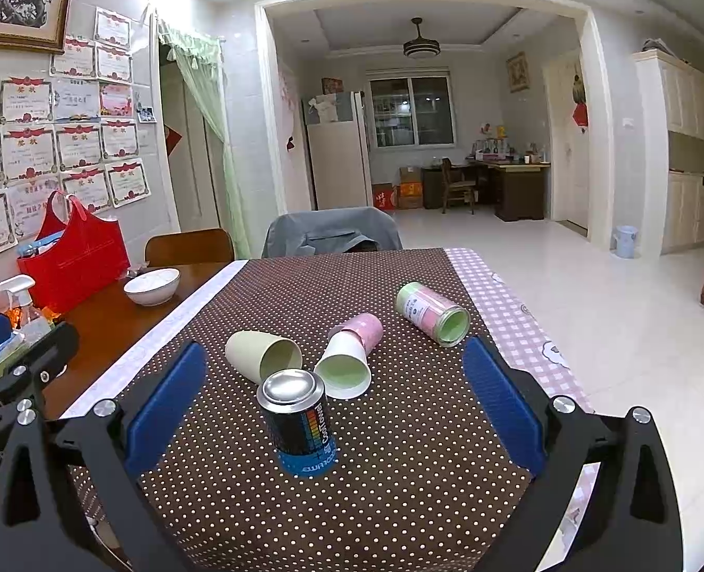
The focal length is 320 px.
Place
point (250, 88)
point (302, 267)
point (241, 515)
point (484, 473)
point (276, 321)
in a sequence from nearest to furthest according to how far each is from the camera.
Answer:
point (241, 515) < point (484, 473) < point (276, 321) < point (302, 267) < point (250, 88)

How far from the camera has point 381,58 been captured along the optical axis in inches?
153.03

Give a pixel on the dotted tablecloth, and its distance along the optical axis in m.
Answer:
(384, 500), 0.256 m

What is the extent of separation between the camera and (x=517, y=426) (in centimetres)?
7.9

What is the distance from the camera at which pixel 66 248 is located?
684 millimetres

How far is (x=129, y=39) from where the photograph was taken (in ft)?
3.165

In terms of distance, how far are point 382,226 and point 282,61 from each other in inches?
105.45

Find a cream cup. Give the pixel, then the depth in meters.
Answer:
(261, 354), 0.396 meters

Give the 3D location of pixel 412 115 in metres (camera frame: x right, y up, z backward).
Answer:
(0.921, 2.479, -4.223)

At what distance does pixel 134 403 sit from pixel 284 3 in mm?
3038

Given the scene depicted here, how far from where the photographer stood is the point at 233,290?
0.771 meters

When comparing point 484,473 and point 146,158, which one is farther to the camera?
point 146,158

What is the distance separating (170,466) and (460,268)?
0.711 meters

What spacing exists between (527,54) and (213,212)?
4.299 m

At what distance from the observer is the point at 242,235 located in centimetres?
249.8

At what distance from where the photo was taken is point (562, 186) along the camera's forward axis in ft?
10.811

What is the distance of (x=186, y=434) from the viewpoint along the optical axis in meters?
0.330

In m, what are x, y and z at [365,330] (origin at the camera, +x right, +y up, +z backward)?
(0.019, -0.064, -0.463)

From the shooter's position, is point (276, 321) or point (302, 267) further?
point (302, 267)
